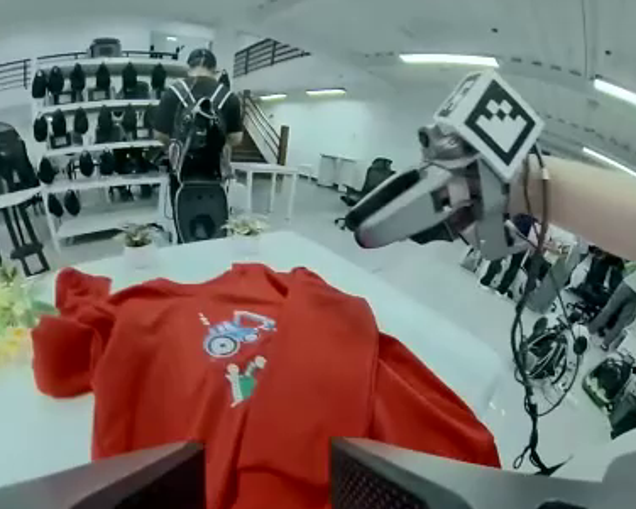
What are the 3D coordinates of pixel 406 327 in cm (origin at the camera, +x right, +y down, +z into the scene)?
(15.1, 11.6, 41.4)

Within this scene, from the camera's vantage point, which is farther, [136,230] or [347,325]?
[136,230]

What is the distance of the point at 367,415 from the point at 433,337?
24.5 cm

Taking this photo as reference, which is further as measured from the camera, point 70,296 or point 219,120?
point 219,120

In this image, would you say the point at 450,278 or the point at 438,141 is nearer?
the point at 438,141

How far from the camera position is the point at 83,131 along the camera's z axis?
176.6 cm

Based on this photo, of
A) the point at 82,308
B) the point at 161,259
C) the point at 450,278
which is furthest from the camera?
the point at 450,278

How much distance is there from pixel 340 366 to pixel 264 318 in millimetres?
132

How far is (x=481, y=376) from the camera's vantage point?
0.340 m

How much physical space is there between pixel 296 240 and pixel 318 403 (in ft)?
1.665

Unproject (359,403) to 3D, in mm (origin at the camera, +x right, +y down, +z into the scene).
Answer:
(44, 137, 215)

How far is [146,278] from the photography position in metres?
0.384

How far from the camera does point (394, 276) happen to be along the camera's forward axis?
281.8 cm

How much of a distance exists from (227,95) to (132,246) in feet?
4.434

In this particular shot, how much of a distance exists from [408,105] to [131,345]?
5.978m

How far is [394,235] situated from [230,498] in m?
0.246

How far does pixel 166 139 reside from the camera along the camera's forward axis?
1.274m

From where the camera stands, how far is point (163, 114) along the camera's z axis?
48.37 inches

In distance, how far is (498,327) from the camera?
7.623 ft

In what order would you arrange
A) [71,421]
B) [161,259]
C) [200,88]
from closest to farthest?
[71,421] < [161,259] < [200,88]

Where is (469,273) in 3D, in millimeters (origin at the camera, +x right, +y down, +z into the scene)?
(2198, 191, 3570)

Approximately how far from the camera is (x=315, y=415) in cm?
19.7

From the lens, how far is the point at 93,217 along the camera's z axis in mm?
2349
